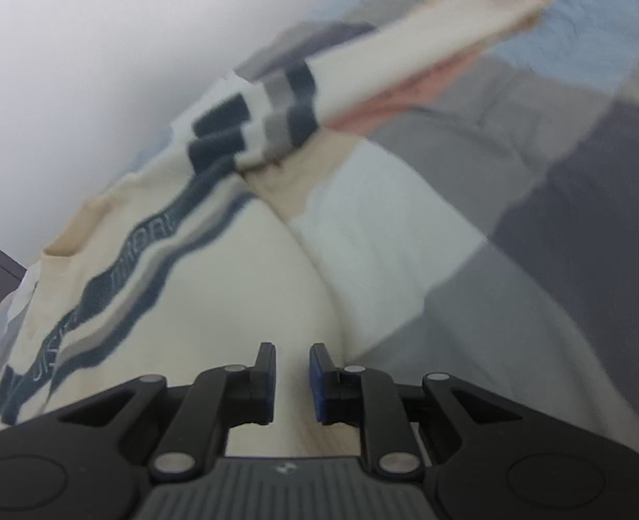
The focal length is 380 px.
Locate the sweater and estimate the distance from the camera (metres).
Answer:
(199,313), 0.301 metres

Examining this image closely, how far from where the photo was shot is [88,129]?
41.45 inches

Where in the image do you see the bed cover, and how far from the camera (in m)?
(541,251), 0.198 m

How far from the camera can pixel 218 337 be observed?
0.911ft

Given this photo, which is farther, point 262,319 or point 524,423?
point 262,319

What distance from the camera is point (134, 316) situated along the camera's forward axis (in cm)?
34.7

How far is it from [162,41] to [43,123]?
47.5cm

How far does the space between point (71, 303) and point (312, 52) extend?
0.531m

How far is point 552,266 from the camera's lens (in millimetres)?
189

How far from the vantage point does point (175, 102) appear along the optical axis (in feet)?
3.763

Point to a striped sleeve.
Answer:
(262,116)

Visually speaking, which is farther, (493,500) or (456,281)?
(456,281)

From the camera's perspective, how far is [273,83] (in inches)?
18.79

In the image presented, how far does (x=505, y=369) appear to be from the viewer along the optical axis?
17.4cm

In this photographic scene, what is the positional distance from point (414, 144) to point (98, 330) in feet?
1.208

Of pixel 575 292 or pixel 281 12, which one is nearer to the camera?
pixel 575 292

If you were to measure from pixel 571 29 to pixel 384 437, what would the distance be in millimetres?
441

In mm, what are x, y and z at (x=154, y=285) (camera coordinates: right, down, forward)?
(-161, 25, 353)

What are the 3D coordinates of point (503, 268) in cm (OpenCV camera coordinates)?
(10.7, 0.5, 20.6)

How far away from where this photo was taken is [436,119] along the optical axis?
314 mm
